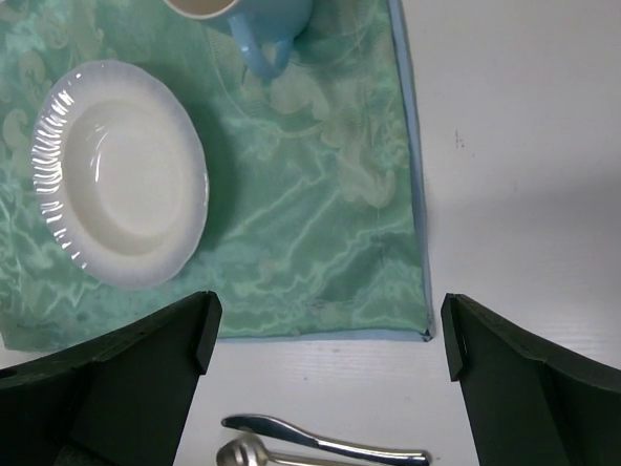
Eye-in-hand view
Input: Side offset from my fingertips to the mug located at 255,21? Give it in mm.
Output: 53 mm to the left
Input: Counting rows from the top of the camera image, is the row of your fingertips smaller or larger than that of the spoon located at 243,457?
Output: smaller
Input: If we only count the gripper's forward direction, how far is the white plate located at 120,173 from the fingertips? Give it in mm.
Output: 238 mm
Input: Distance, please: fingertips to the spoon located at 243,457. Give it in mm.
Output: 361 mm
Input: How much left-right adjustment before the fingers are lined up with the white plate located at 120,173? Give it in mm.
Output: 221 mm to the left
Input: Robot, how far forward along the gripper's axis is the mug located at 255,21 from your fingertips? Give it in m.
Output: 0.199 m
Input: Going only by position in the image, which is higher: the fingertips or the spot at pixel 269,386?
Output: the fingertips
